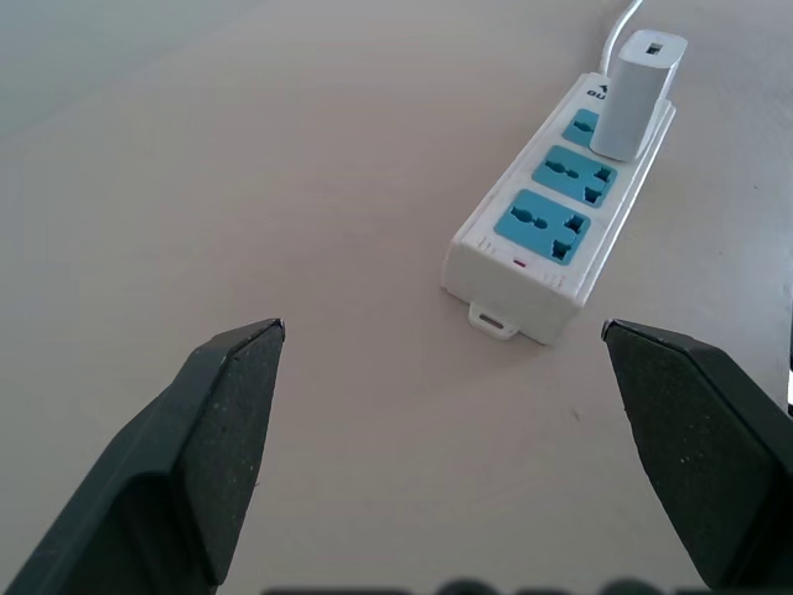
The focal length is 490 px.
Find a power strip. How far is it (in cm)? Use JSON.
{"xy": [527, 257], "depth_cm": 20.1}
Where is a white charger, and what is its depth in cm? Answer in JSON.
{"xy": [648, 61], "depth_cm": 20.6}
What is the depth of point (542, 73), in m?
0.347
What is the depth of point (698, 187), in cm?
28.6
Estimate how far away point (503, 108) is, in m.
0.317
